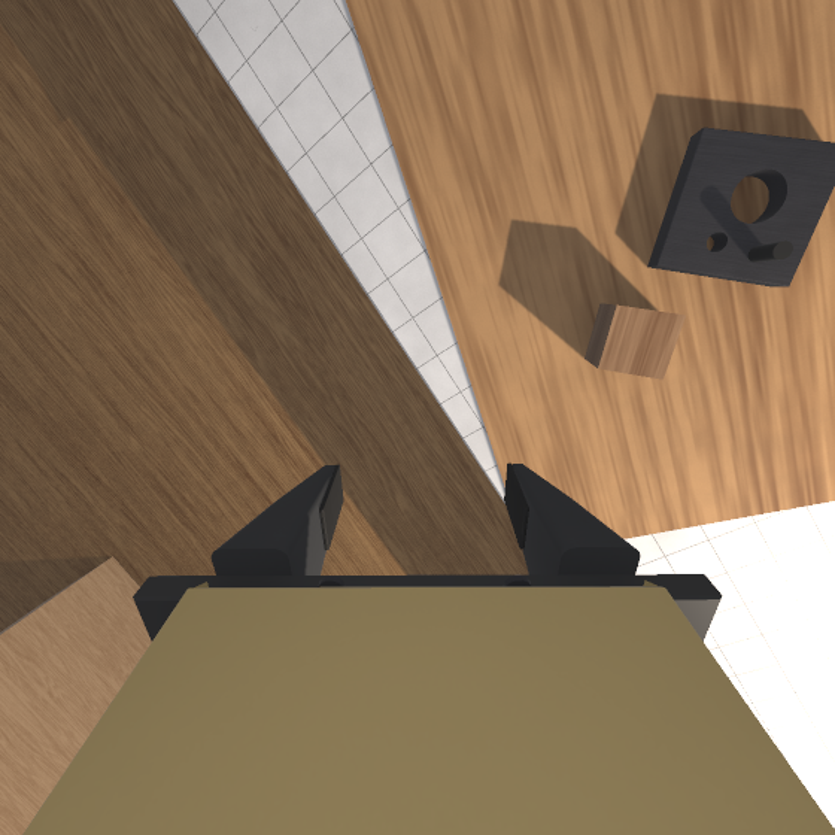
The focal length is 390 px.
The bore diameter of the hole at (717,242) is 0.01 m.
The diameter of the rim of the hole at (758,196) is 0.03 m.
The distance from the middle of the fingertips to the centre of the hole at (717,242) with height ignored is 0.17 m.
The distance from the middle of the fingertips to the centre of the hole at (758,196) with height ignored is 0.19 m.
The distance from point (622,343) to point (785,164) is 0.12 m.
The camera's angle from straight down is 20 degrees.
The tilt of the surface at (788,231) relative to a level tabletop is 0 degrees.
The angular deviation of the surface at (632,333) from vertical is 90 degrees.
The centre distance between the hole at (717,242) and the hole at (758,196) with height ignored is 0.03 m.
